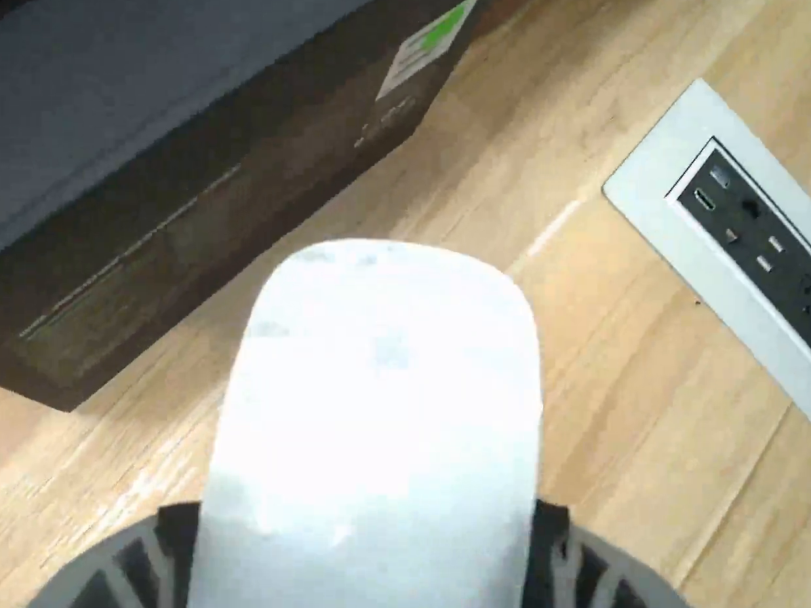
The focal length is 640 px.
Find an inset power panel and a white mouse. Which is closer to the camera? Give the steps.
Inset power panel: pixel (770, 287), depth ≈ 34.9 cm
White mouse: pixel (372, 489), depth ≈ 10.6 cm
Comparison: 10.6 < 34.9
Closer to the camera: white mouse
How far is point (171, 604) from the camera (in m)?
0.089
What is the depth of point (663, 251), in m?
0.335
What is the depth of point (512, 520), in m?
0.106
